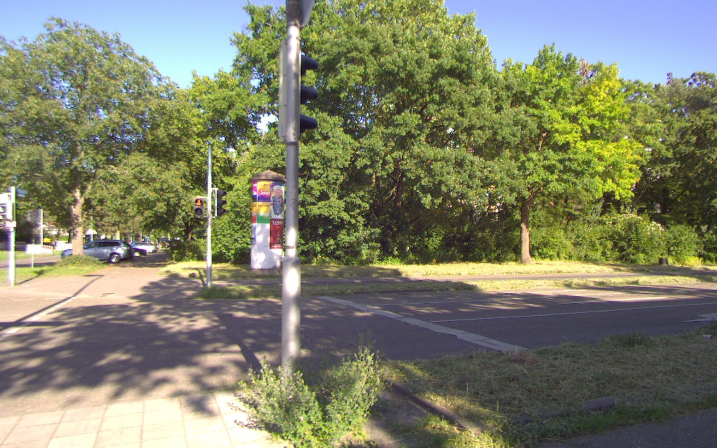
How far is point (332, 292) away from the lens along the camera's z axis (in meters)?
14.7

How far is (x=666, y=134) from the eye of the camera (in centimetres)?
4340

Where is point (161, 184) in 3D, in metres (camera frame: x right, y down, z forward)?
(-8.75, -1.69, 20.00)

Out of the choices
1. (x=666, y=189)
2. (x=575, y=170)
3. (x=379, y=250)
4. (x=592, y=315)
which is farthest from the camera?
(x=666, y=189)

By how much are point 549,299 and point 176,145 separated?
2081cm

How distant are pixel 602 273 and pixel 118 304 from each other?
20.5 meters

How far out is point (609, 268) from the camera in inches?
1030

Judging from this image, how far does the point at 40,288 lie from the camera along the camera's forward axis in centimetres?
1404

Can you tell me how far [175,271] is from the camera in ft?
60.4

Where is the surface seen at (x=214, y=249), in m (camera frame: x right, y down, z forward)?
(-8.31, 1.40, 25.99)

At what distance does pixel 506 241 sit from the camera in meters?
34.9

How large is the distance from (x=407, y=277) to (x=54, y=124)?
1621cm

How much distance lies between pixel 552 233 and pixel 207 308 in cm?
3066

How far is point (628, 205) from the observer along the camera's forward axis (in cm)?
4184

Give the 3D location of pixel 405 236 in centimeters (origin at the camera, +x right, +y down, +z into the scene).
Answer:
(271, 73, 2637)

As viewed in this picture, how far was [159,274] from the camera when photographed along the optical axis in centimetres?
1759

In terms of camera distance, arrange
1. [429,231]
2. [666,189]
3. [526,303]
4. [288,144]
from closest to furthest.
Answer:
[288,144] < [526,303] < [429,231] < [666,189]

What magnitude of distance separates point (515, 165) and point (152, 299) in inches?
707

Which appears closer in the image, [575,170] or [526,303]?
[526,303]

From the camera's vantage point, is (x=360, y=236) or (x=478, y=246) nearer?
(x=360, y=236)

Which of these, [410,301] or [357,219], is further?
[357,219]

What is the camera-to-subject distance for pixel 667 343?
6.33m

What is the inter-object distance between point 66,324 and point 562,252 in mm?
34303
